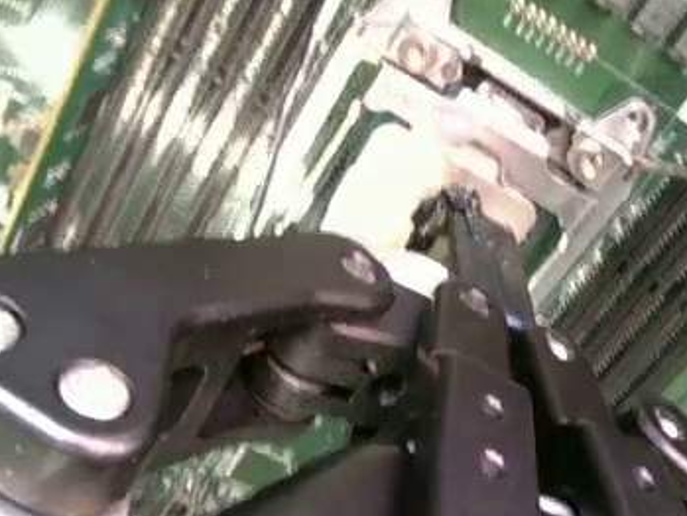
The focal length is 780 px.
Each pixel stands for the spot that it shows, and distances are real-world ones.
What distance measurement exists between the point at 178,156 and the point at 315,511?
0.12m

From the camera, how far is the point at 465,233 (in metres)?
0.16

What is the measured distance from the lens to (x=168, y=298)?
9.0 cm

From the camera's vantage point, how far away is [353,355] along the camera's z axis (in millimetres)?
112

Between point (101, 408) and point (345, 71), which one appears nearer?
point (101, 408)

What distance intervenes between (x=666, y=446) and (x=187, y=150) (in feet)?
0.40

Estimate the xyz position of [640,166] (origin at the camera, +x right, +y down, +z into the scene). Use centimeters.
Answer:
(6.9, -2.1, 17.7)

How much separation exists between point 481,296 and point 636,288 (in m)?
0.08

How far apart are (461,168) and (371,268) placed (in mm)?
67

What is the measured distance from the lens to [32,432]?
6.7cm

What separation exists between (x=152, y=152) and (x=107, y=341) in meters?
0.11

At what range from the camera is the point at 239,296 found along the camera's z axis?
3.82 inches

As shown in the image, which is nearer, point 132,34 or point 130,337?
point 130,337

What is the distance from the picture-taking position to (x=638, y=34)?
0.556 feet

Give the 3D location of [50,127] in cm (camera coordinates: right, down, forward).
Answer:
(-5.5, -2.4, 15.3)

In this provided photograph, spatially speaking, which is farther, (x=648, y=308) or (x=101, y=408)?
(x=648, y=308)

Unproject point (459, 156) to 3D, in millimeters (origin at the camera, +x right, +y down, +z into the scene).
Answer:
(26, -23, 177)

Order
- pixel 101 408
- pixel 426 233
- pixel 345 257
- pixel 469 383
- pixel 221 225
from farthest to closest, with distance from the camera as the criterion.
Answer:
pixel 221 225
pixel 426 233
pixel 345 257
pixel 469 383
pixel 101 408

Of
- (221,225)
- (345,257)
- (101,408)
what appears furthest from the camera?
(221,225)

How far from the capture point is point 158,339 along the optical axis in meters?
0.08

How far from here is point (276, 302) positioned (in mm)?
101

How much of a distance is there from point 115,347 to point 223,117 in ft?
0.36

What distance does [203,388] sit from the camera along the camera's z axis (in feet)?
0.34
